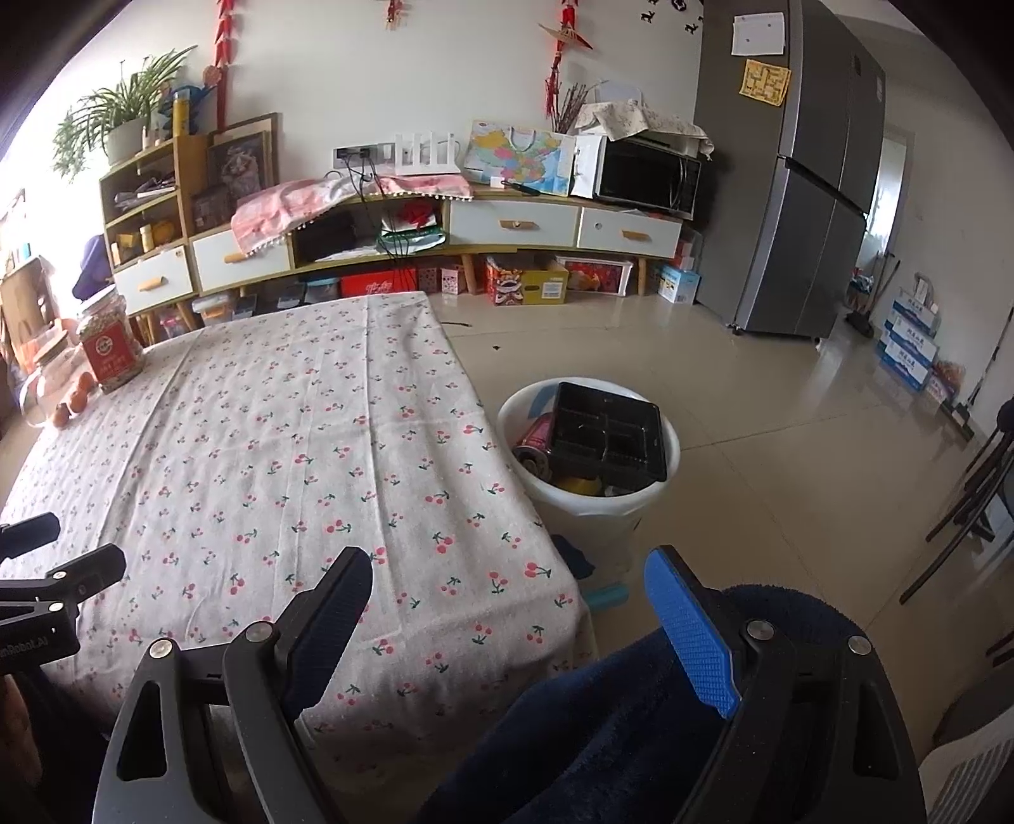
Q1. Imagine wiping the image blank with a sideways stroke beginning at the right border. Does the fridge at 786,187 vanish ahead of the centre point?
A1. Yes

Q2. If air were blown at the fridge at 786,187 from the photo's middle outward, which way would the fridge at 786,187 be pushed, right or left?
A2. Right

